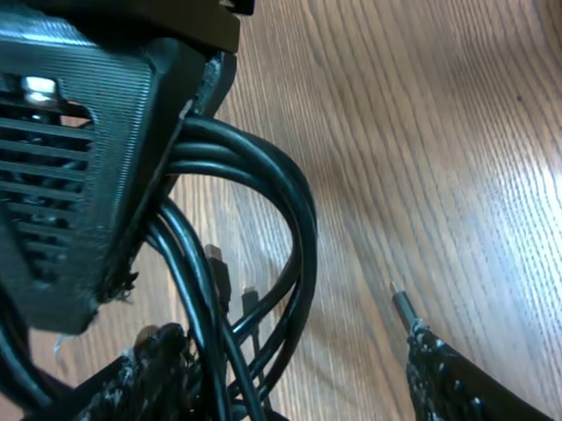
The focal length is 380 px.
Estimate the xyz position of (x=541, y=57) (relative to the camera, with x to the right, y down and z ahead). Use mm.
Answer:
(202, -119, 282)

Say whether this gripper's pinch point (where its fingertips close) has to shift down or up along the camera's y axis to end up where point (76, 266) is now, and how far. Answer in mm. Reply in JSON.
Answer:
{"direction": "up", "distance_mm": 21}

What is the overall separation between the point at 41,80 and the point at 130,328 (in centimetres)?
31.7

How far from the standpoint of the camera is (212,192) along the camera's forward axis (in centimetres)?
34.3

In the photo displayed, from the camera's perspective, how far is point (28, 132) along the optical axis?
8.2cm

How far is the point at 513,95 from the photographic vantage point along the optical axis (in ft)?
0.93

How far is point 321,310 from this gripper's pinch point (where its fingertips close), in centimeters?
21.4

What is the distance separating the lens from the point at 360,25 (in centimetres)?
32.7

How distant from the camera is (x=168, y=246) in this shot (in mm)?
98

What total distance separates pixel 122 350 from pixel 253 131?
22.8 centimetres

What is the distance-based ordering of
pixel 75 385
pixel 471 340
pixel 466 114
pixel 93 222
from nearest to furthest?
pixel 93 222 → pixel 471 340 → pixel 466 114 → pixel 75 385

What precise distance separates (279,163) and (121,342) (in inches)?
12.56

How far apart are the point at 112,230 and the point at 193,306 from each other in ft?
0.09

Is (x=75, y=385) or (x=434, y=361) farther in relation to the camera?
(x=75, y=385)

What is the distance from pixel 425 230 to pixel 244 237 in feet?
0.49

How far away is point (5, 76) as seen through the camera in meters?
0.07

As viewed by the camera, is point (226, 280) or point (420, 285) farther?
point (226, 280)

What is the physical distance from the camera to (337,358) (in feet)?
0.96

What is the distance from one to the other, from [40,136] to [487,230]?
28.5 cm

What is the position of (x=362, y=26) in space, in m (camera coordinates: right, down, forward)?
(0.071, -0.160, 0.327)

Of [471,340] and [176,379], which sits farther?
[471,340]

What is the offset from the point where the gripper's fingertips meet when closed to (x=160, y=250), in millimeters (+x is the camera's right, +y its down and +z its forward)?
(-35, -24, 3)

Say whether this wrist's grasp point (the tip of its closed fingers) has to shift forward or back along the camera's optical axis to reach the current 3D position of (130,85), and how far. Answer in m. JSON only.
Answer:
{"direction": "back", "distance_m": 0.026}

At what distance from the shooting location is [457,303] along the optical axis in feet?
0.90

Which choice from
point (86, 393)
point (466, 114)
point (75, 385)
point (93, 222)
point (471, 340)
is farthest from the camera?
point (75, 385)

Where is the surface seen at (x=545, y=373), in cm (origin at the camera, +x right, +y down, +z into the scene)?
(18.5, 11.4, 25.4)

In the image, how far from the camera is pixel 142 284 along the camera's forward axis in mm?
350
